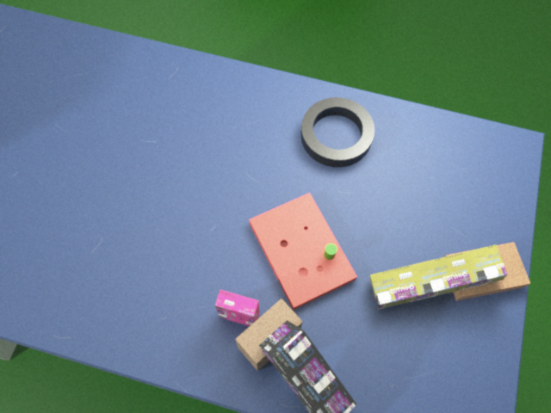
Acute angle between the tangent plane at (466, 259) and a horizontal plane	10°
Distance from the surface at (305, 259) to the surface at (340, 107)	25.1 centimetres
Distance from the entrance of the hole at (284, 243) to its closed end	1.0 centimetres
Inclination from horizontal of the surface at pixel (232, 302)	0°
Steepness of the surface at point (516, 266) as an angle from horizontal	0°
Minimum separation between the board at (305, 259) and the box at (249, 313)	4.2 centimetres
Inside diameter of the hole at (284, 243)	1.1 centimetres
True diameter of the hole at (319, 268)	0.9 centimetres
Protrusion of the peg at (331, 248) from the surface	2.3 centimetres
